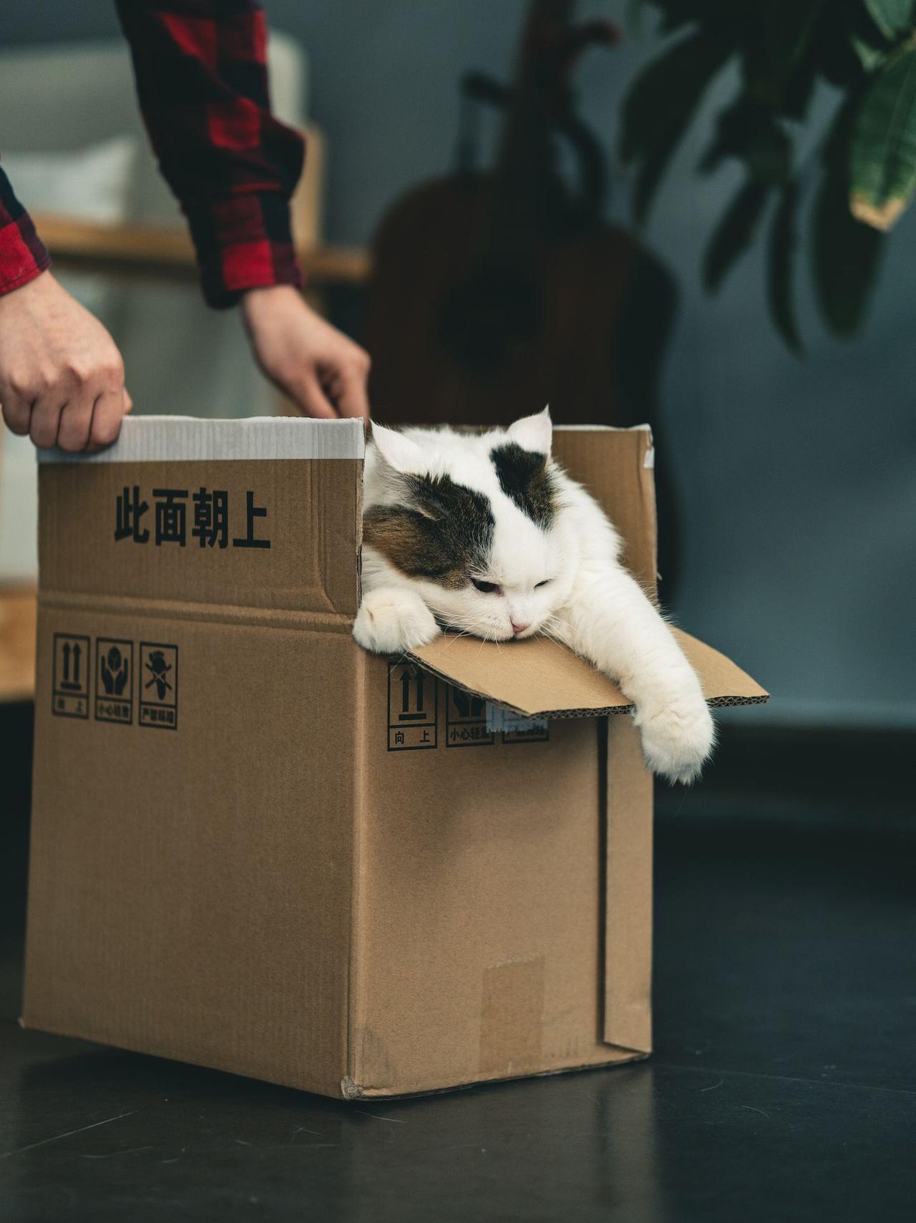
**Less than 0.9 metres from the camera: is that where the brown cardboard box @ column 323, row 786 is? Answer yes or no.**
No.

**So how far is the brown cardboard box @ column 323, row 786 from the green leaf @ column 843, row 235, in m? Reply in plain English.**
My estimate is 0.81 metres.

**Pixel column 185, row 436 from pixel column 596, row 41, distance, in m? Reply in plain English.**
Roughly 1.42 metres in a straight line.

